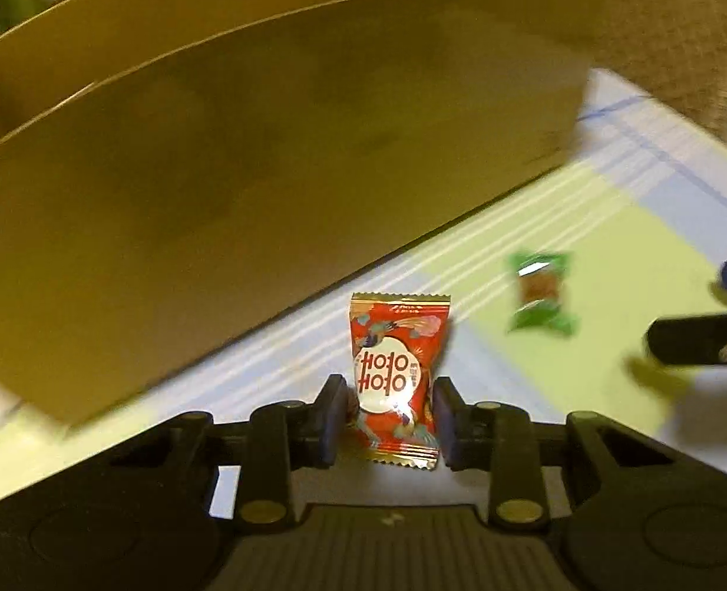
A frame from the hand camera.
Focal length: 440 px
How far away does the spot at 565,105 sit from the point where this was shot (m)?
approximately 0.208 m
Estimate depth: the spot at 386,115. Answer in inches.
approximately 5.8 in
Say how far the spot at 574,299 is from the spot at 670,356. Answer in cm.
approximately 7.2 cm
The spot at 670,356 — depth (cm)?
approximately 12.7 cm
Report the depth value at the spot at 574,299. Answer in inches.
approximately 7.7 in
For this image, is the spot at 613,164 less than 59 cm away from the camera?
yes
